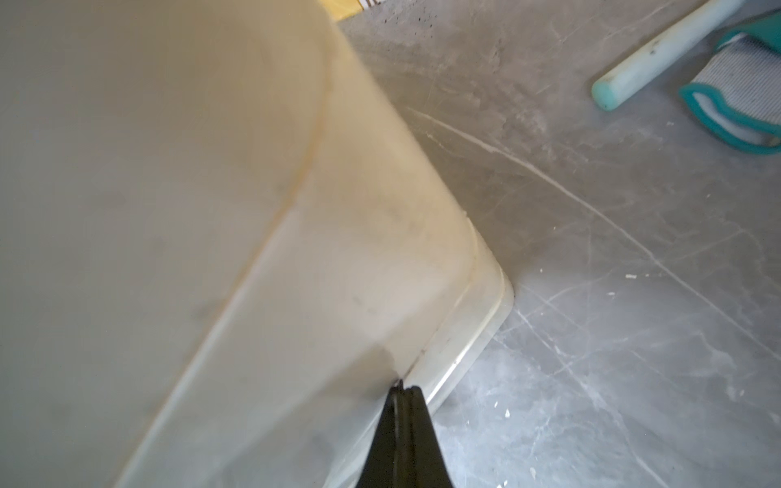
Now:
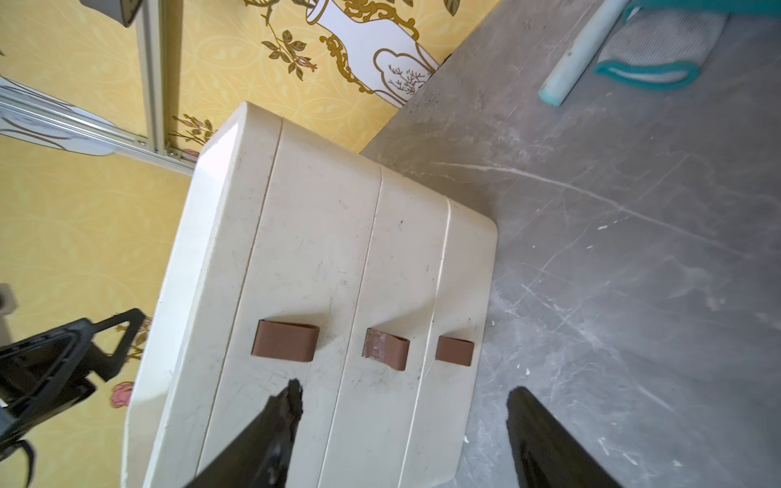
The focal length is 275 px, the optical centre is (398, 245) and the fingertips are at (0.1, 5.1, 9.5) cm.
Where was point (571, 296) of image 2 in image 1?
[578, 342]
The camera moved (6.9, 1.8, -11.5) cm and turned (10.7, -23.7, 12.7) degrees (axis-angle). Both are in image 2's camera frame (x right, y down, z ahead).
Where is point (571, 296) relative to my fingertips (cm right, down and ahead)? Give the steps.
In image 1: (578, 342)
Lens distortion: small
Corrected for the turn = (578, 342) rotated by (-10.7, 23.7, -12.7) degrees = (907, 393)
Parallax in x = 907 - 571 = 336 px
Pixels from centre = 907 - 398 = 509 px
Depth = (focal length * move right - pixels from centre * move ahead) / parallax = (275 * 6.9 - 509 * (-11.5)) / 336 = (1897.5 - (-5853.5)) / 336 = 7751 / 336 = 23.1 cm
Right of the camera ~ 14.5 cm
Down from the camera ~ 4.0 cm
From the fingertips = (right, down, depth) - fingertips = (14.5, 4.0, 23.1) - (0.1, 5.1, 9.5) = (14.4, -1.1, 13.6) cm
Is that point where the fingertips would close? no
